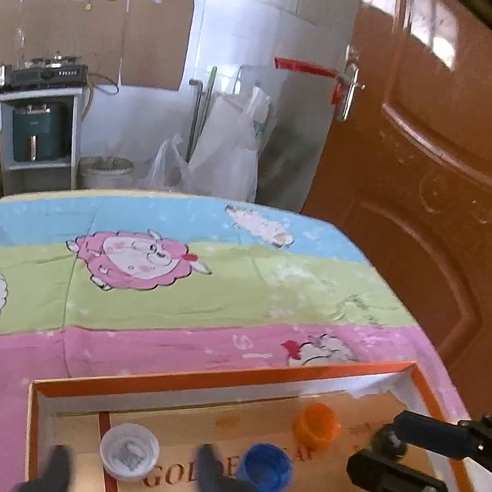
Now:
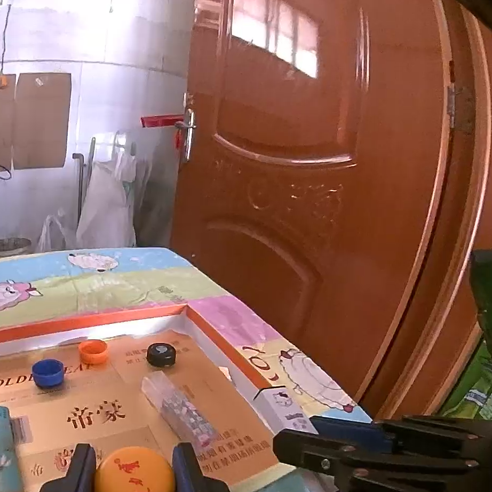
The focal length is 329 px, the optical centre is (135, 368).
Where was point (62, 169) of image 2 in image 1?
[176, 93]
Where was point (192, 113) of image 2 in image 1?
[356, 70]
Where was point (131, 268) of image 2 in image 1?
[309, 251]
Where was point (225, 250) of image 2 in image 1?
[377, 238]
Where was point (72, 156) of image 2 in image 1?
[190, 81]
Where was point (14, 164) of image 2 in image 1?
[121, 79]
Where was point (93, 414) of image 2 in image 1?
out of view
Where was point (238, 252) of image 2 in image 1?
[393, 248]
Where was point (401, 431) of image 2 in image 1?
moved
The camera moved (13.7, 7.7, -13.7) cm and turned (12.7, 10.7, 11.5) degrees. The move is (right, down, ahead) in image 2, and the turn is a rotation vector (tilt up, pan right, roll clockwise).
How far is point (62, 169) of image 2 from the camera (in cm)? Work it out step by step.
Match in image 1: (176, 93)
Lens distortion: too large to triangulate
Depth by eye ≈ 173.2 cm
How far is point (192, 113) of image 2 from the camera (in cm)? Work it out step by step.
Match in image 1: (356, 70)
Lens distortion: too large to triangulate
Depth by eye ≈ 80.9 cm
